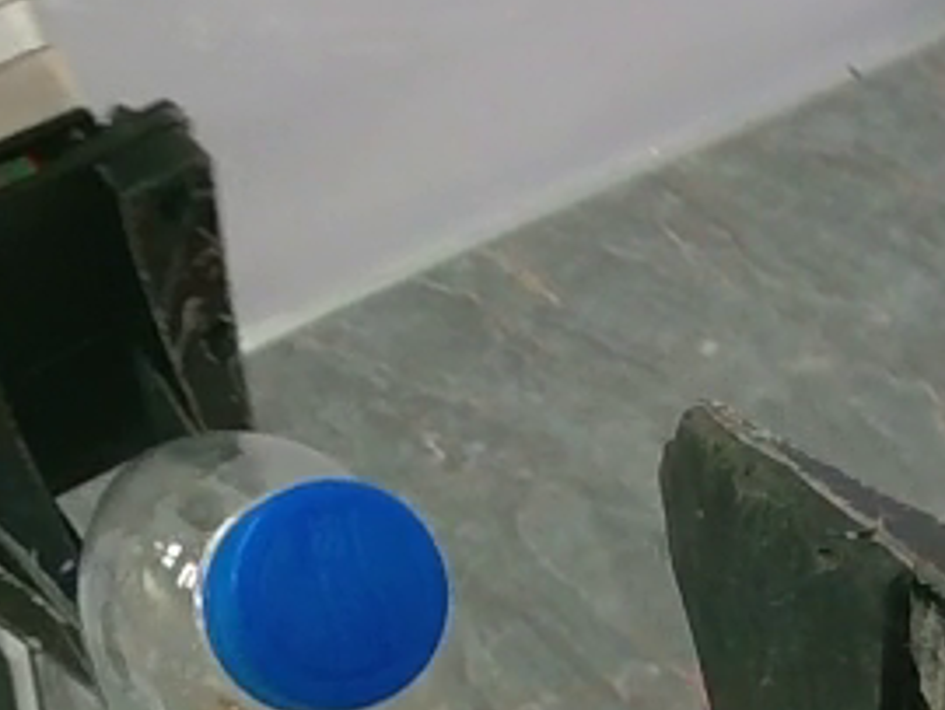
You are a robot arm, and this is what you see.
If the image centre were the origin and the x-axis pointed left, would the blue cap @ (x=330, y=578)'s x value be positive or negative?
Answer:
Positive.
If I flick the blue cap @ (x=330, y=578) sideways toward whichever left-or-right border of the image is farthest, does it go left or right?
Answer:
Right.
